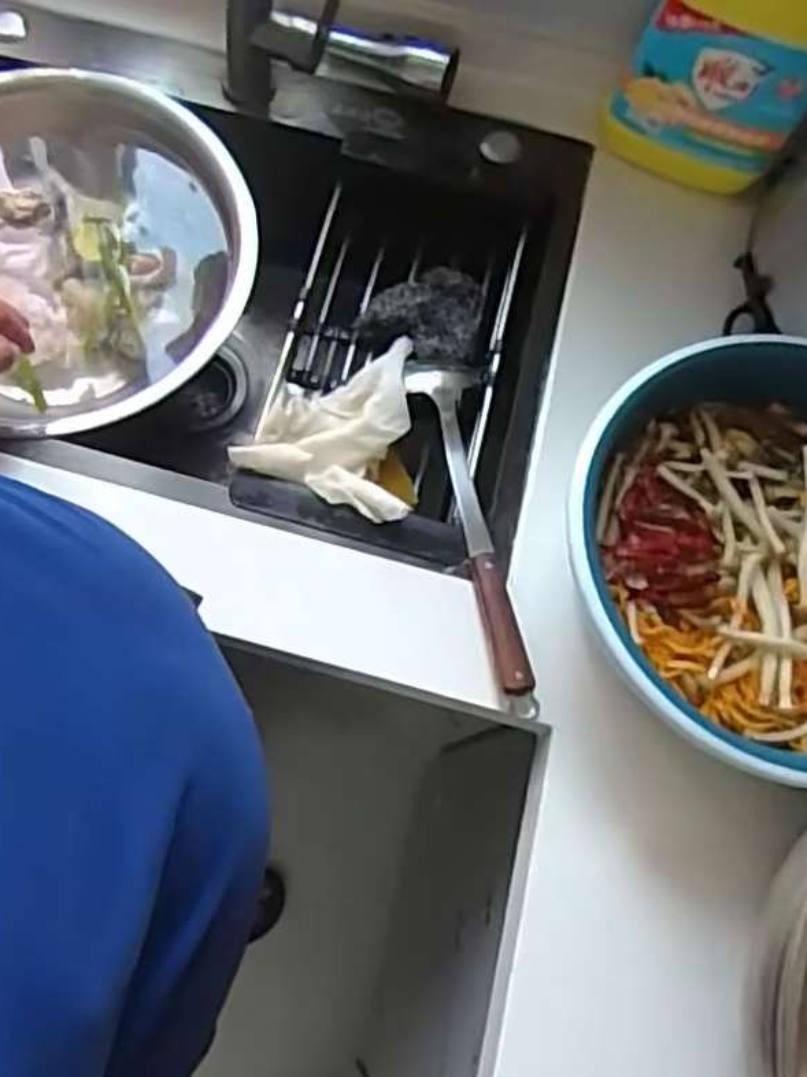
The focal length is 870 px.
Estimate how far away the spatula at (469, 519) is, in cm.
69.5
